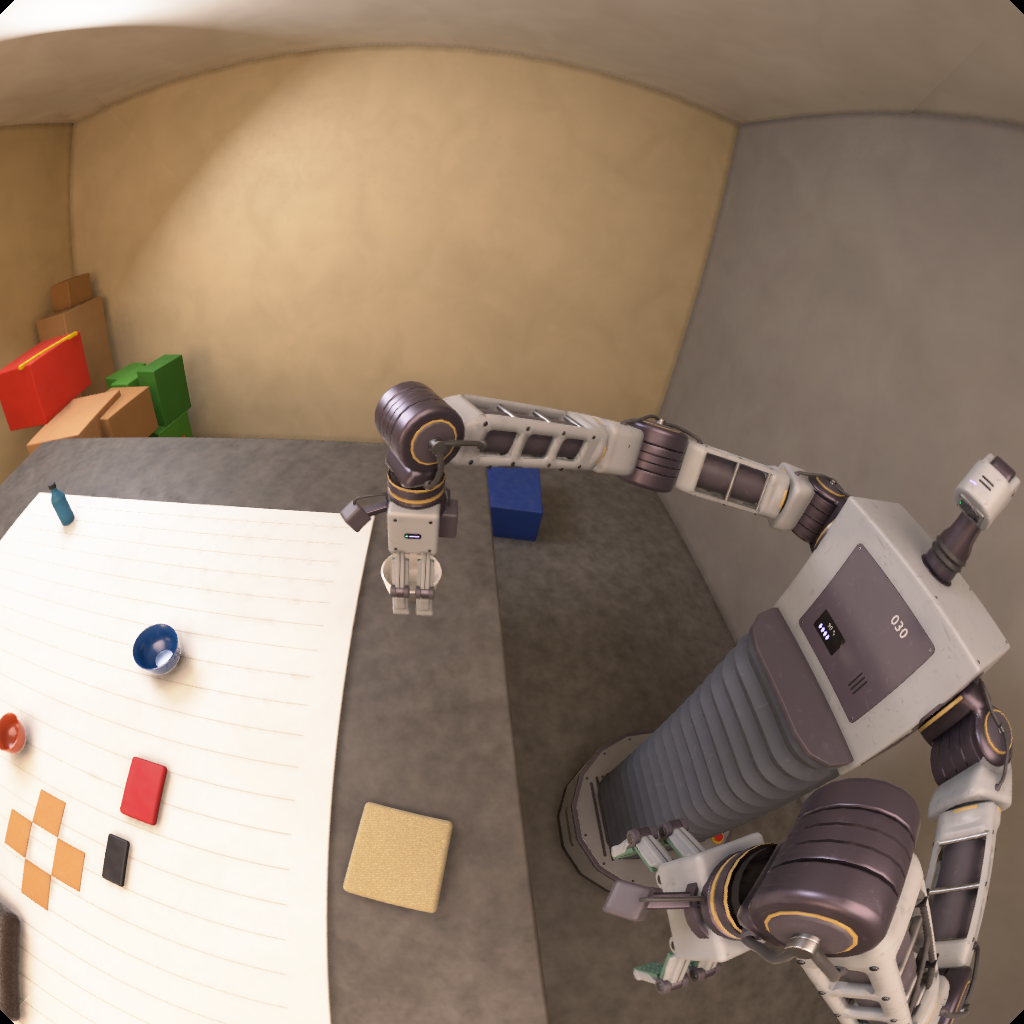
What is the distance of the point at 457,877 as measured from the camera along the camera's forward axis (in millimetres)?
542

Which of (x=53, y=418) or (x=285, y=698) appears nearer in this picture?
(x=285, y=698)

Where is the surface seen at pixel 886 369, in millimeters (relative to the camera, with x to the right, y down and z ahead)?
(1426, -543, 1136)

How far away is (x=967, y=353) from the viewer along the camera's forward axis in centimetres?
76.3

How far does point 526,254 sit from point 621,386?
1.14 m

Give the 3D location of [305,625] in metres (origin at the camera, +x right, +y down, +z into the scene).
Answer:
(-0.473, 0.260, 0.886)

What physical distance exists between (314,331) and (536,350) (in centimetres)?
145.7

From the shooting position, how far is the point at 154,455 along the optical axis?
4.166 feet

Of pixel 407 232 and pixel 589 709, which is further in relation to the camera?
pixel 407 232

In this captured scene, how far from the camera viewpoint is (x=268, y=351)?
242.3cm

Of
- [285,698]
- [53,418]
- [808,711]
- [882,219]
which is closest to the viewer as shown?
[808,711]

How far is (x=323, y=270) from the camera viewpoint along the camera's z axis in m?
2.16

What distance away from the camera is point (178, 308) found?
6.829ft

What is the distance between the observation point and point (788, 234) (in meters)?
1.55

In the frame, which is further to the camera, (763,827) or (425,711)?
(763,827)

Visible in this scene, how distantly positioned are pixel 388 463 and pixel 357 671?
0.59 meters

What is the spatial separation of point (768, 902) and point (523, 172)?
9.130 feet

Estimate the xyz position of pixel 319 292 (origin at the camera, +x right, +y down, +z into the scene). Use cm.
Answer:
(-119.2, -135.9, 224.3)

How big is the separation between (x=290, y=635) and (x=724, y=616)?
84.32 inches

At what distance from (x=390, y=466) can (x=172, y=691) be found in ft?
2.54

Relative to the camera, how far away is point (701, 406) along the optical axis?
2483mm

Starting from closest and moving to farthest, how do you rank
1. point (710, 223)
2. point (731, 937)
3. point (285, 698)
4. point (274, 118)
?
point (731, 937) → point (285, 698) → point (274, 118) → point (710, 223)

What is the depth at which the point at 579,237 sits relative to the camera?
220.6cm
